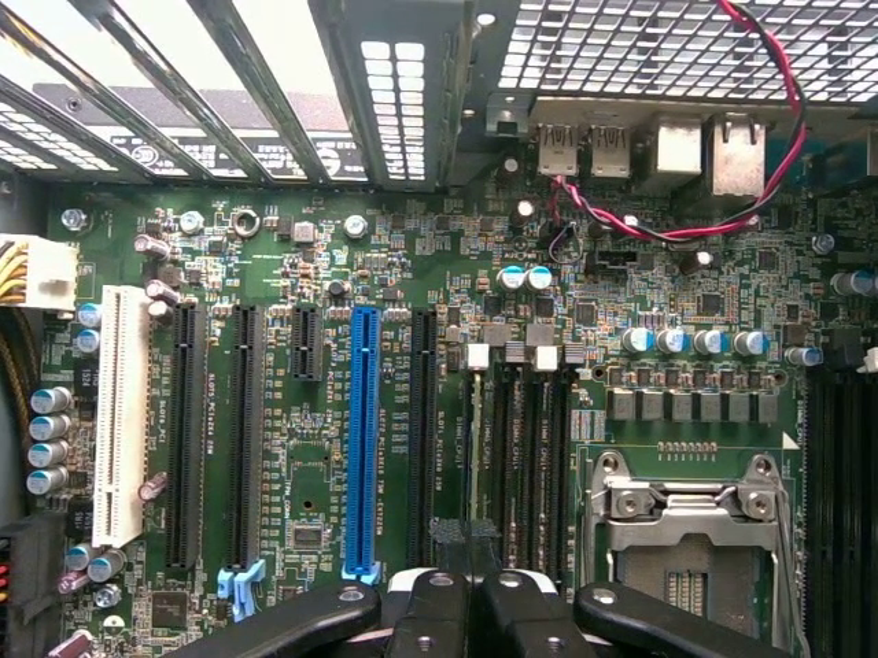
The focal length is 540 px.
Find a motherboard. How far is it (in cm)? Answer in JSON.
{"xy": [327, 387], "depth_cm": 19.2}
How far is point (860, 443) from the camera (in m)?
0.194
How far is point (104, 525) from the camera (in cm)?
17.5
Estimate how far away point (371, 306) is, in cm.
19.4
